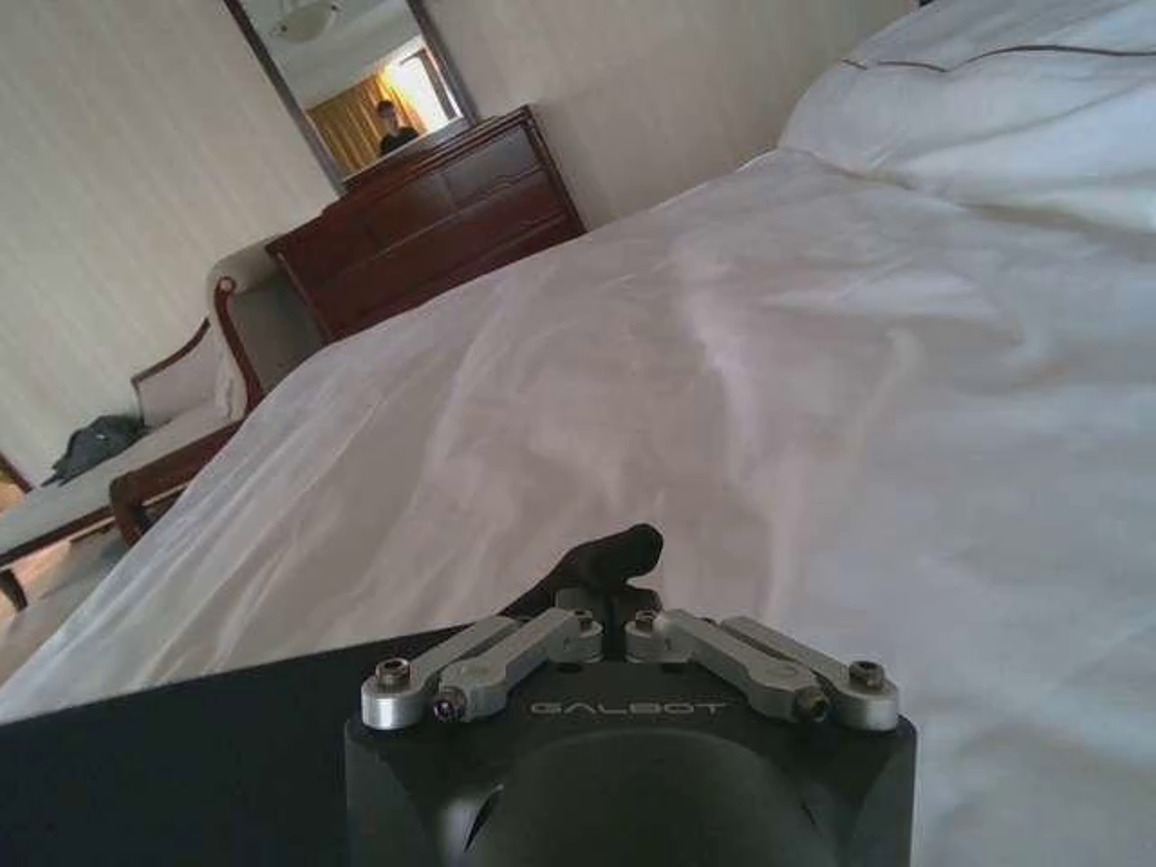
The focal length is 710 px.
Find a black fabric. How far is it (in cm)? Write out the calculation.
Location: (111, 434)
Opposite edges: (52, 469), (137, 418)
Apparent span = sqrt((137 - 52)**2 + (469 - 418)**2) = 99 px
Physical span ~ 45.7 cm
Depth = focal length * physical span / apparent span = 710 * 45.7 / 99 = 327.7 cm
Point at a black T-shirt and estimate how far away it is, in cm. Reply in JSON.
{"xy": [407, 134], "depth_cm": 298.3}
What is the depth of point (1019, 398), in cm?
33.7
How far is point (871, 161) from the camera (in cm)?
82.4
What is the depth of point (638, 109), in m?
2.97
